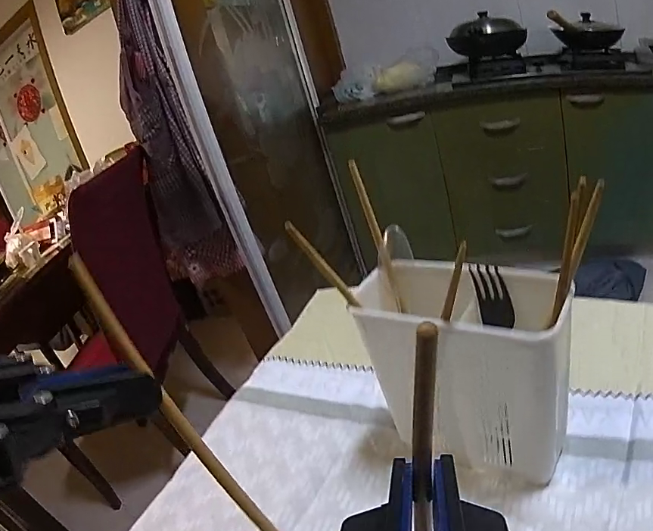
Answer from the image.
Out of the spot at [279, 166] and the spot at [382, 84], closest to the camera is the spot at [279, 166].
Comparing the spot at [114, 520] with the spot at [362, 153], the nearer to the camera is the spot at [114, 520].
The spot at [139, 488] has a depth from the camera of 4.8 ft.
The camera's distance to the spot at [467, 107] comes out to 5.2 ft.
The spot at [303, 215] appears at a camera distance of 5.2 ft.
